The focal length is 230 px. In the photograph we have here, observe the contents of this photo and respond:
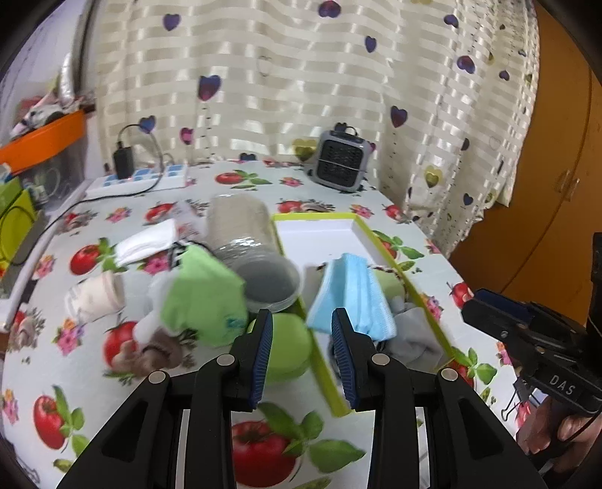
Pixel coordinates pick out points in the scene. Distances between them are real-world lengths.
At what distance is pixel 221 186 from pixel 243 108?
204 millimetres

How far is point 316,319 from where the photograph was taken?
0.668 feet

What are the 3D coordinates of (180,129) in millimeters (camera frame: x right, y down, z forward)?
(-298, -313, 460)

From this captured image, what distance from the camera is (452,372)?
0.206ft

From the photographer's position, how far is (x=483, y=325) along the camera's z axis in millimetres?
118

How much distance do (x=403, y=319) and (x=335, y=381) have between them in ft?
0.306

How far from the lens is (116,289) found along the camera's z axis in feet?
0.654

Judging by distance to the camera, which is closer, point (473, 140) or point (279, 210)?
point (279, 210)

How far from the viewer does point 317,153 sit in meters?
0.497

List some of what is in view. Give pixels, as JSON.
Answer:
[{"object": "box", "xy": [399, 263]}]

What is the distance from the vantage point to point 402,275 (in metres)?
0.296

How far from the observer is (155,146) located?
45.9 centimetres

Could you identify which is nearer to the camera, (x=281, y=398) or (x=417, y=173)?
(x=281, y=398)

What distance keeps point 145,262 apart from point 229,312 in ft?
0.557

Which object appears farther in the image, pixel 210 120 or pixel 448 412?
pixel 210 120

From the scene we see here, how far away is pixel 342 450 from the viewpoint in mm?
153

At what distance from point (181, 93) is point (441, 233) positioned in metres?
1.104

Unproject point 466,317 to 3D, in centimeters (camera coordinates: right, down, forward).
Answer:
(11.9, 4.4, 13.0)
